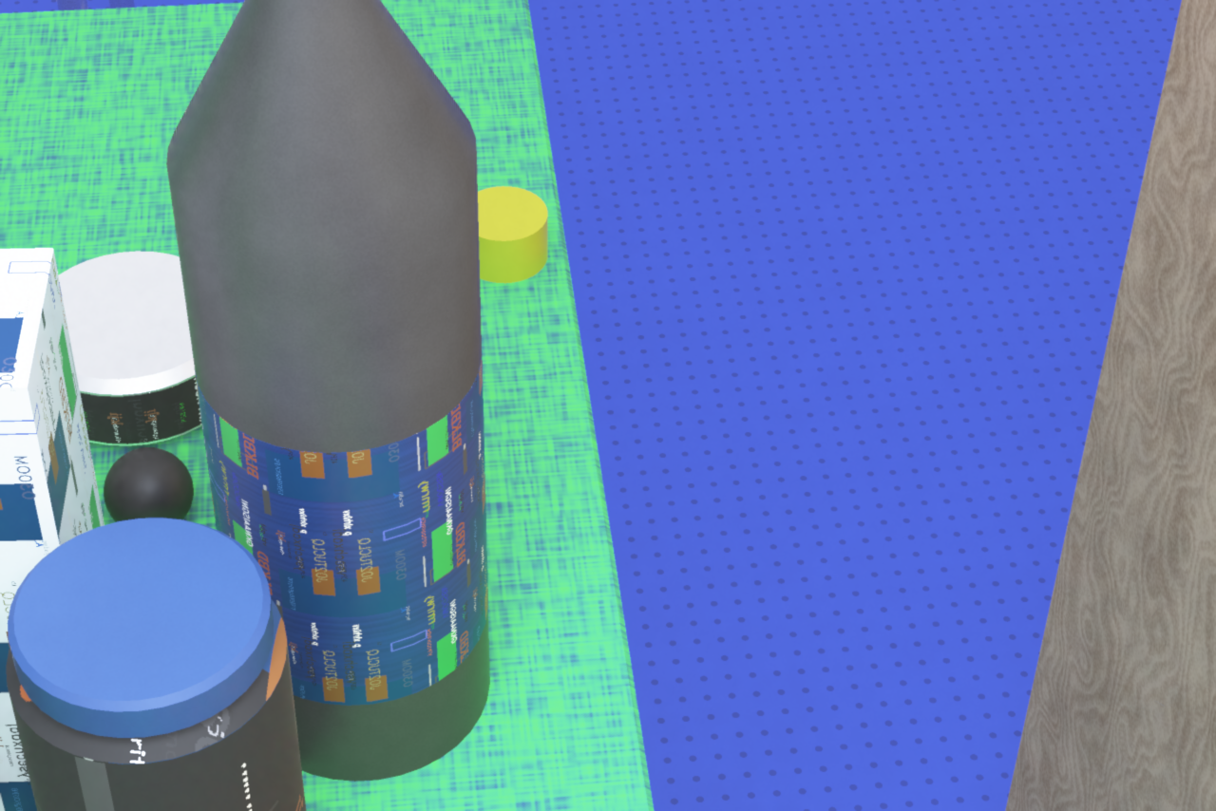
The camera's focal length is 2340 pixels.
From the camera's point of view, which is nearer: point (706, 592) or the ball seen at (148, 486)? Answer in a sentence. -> Of point (706, 592) and the ball seen at (148, 486), the shallower in depth is the ball seen at (148, 486).
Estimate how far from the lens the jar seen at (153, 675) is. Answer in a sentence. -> The jar seen at (153, 675) has a depth from the camera of 0.63m.
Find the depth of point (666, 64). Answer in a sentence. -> Measured from the camera, point (666, 64) is 2.74m away.
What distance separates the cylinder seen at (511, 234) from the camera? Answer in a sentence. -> The cylinder seen at (511, 234) has a depth from the camera of 0.97m.
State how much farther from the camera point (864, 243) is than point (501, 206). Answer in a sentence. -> Relative to point (501, 206), point (864, 243) is further back by 1.51m.
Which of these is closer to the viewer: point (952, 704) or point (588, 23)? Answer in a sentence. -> Looking at point (952, 704) and point (588, 23), the camera sits closer to point (952, 704).
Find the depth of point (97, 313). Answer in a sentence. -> The depth of point (97, 313) is 0.91m.
